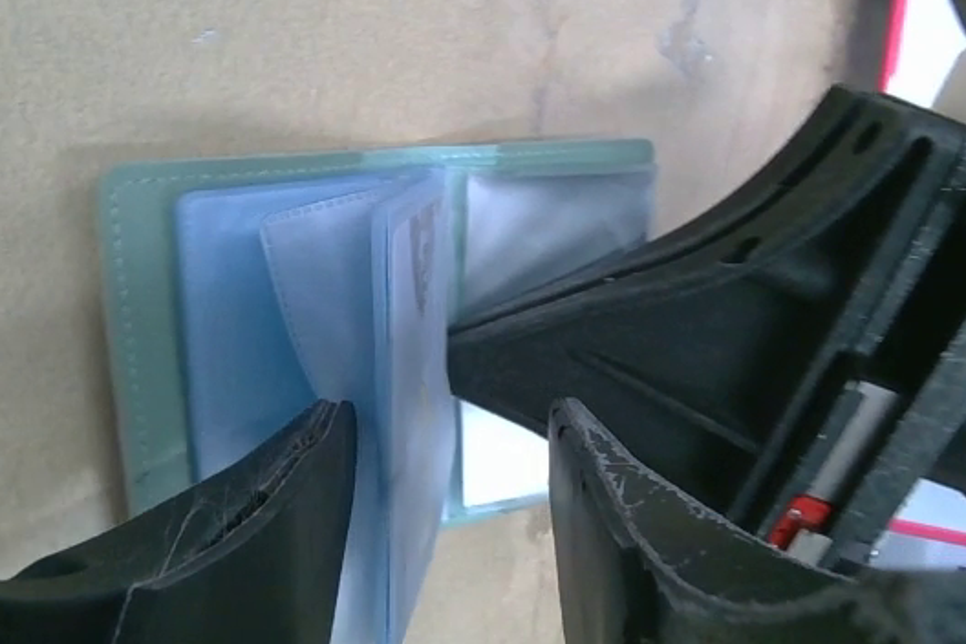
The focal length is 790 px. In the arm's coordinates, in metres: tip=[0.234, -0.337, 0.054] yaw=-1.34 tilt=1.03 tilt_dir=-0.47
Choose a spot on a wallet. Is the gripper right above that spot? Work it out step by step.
Wallet: pixel (299, 268)
Spot straight below the gripper: (378, 398)
Error right in the image ≈ -0.012 m
Error up in the image ≈ 0.027 m
Image right, in the arm's axes = (cos(yaw), sin(yaw)) = (cos(-1.34), sin(-1.34)) = (0.229, -0.973)
Image up, in the arm's axes = (-sin(yaw), cos(yaw)) = (0.973, 0.229)
Move = error right · image right + error up · image up = -0.012 · (0.229, -0.973) + 0.027 · (0.973, 0.229) = (0.024, 0.018) m
Goal = tip + move = (0.234, -0.337) + (0.024, 0.018) = (0.258, -0.319) m
Distance to move = √(0.024² + 0.018²) = 0.030 m
Lined up (within 0.02 m)? 0.030 ≥ 0.02, so no
